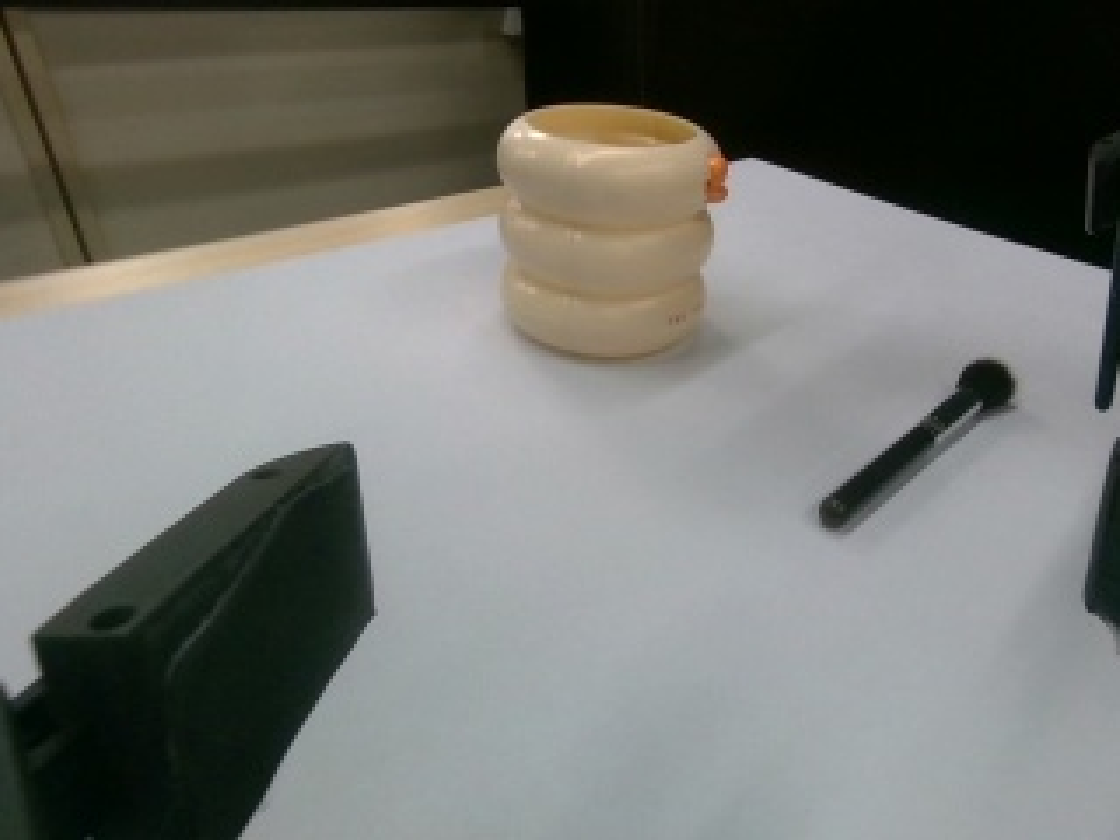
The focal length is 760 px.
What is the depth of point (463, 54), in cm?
164.6
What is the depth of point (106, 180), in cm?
126.5
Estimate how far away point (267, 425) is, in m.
0.30
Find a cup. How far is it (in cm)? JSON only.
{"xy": [610, 169], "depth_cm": 31.1}
